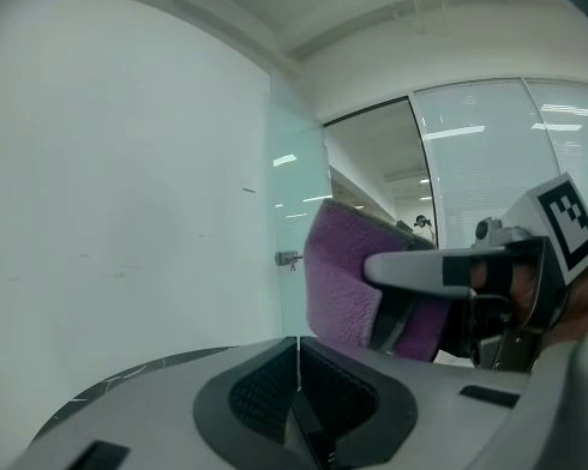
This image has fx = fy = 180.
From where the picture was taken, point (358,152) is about 104.3 in away.
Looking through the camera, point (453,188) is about 46.9 in away.
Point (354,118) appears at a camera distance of 69.1 in.
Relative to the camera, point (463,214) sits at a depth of 44.9 in.
